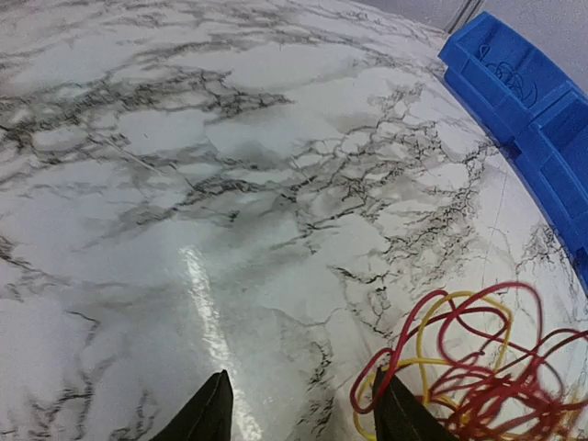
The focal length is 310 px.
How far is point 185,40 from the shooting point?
23.0 cm

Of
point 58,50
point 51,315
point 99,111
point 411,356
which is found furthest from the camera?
point 58,50

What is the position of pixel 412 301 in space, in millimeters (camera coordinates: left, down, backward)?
(-62, 41, -159)

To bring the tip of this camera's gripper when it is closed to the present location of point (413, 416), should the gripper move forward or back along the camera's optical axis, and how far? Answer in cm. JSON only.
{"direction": "back", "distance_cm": 3.0}

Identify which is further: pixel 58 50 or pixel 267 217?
pixel 58 50

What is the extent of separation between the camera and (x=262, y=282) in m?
0.140

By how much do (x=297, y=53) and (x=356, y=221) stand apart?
18.9 cm

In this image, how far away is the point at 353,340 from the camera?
0.138m

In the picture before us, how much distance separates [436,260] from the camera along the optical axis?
18.0 centimetres

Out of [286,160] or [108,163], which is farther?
[286,160]

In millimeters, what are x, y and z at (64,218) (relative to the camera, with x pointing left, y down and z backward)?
(116, -4, -124)

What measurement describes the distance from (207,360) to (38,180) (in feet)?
0.437

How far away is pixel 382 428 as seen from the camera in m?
0.081

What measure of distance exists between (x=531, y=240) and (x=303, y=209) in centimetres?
22.2

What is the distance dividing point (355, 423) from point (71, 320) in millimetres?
131

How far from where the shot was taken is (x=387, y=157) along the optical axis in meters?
0.217

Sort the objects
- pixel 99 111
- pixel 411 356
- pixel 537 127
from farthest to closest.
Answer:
pixel 537 127, pixel 99 111, pixel 411 356

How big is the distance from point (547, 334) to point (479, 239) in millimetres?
99

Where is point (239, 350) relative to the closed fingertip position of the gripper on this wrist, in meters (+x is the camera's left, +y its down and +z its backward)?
(0.026, -0.002, -0.028)

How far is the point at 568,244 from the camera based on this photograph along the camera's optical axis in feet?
0.827

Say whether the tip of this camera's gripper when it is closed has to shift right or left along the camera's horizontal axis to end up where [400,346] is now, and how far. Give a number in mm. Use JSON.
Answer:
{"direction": "right", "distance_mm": 49}

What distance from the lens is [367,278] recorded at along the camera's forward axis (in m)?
0.158

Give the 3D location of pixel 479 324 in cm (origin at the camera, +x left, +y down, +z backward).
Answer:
(-11.2, 6.1, -16.5)

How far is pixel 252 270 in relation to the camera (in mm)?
142

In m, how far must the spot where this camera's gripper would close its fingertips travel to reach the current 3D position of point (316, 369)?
0.035

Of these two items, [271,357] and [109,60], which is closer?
[271,357]

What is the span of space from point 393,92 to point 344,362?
25.7 cm
